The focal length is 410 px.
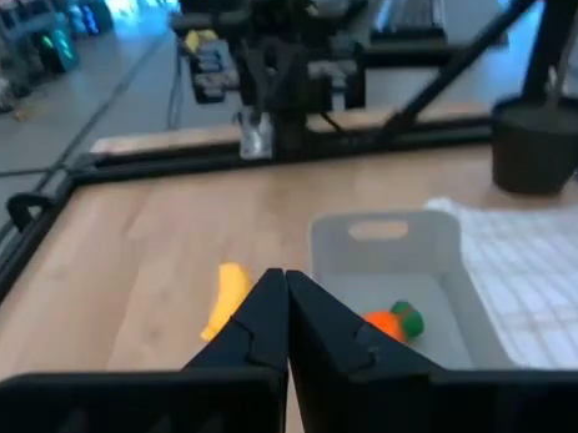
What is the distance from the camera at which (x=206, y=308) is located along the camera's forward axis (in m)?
0.415

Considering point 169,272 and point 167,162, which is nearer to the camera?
point 169,272

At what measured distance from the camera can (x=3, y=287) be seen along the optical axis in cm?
44.9

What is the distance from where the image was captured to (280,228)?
0.513 m

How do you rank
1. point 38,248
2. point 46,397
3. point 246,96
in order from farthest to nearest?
point 38,248, point 246,96, point 46,397

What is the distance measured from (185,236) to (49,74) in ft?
14.246

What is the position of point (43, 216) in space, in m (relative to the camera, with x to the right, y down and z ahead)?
(-0.354, 0.000, 0.549)

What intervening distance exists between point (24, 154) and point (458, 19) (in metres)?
2.674

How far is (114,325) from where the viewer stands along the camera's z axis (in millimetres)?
404

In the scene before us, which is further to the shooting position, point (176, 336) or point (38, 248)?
point (38, 248)

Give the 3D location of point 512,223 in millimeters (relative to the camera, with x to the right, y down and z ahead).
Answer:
(249, 9, 477)

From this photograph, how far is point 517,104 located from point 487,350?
361mm

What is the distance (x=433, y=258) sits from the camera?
41.6cm

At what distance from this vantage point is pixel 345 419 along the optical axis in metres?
0.061

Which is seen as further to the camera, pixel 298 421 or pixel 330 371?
pixel 298 421

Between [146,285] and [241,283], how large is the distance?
0.123 metres

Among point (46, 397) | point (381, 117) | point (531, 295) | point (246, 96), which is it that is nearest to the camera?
point (46, 397)

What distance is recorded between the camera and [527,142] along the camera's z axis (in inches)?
19.11

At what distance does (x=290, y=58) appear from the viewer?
40.0 cm

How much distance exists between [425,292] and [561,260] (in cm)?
13.8

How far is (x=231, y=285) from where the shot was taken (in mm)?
402

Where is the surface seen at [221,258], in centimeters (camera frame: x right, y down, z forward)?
(-8.1, 5.1, 47.6)

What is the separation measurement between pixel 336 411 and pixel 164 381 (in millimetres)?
40
